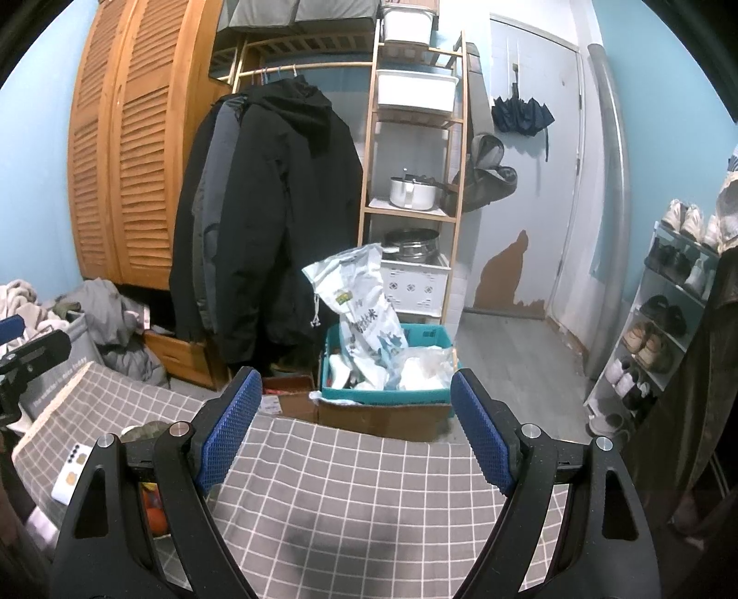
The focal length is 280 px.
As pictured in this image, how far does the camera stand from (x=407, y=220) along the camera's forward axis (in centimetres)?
108.9

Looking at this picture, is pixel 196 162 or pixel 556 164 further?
pixel 556 164

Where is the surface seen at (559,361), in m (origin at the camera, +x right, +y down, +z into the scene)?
(1.141, 0.354, 1.283)

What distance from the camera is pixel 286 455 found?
412mm

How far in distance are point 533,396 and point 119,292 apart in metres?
1.848

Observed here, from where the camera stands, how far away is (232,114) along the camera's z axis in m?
0.583

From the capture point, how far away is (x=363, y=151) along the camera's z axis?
996mm

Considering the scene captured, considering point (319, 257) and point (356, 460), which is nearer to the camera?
point (356, 460)

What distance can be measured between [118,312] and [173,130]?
2.058 feet

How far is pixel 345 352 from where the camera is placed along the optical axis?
2.317ft

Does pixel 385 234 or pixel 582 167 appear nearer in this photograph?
pixel 385 234

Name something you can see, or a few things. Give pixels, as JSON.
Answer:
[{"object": "orange", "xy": [155, 514]}, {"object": "white phone", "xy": [69, 472]}, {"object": "bowl", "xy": [143, 433]}]

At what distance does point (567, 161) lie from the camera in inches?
49.19

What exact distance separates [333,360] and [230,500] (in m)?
0.467

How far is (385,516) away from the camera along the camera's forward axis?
0.341m

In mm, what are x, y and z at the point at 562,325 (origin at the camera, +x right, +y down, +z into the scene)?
(1365, 179, 1534)

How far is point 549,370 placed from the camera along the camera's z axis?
1.215m

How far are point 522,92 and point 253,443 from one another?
1.961m
